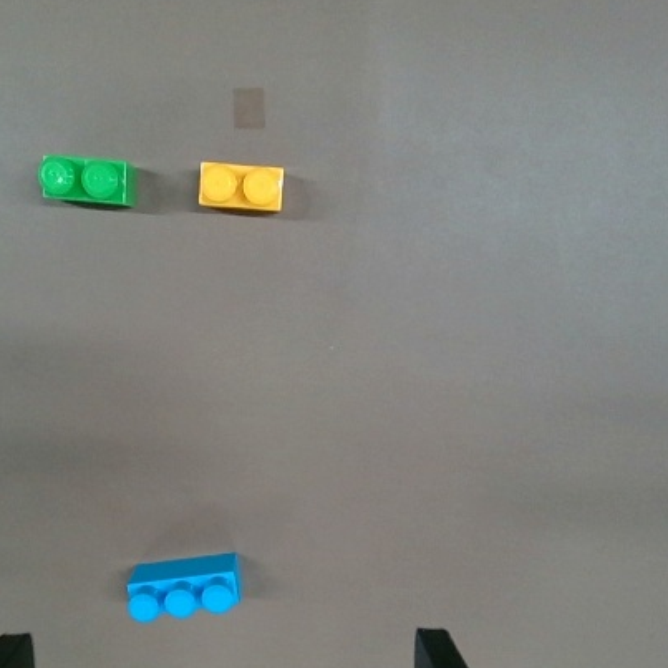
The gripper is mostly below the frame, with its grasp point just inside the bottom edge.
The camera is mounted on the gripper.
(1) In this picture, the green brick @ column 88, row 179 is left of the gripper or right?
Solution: left
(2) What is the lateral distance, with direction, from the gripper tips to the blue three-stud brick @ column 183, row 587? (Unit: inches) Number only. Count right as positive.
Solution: -2.5
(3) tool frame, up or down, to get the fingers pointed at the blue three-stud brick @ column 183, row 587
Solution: down
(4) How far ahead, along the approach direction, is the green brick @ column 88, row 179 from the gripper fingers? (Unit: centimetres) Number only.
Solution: 31.6
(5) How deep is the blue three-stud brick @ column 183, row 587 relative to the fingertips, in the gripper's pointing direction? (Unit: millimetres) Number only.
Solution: 371
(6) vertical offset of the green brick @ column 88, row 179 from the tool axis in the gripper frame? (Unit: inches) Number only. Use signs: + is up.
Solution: 7.6
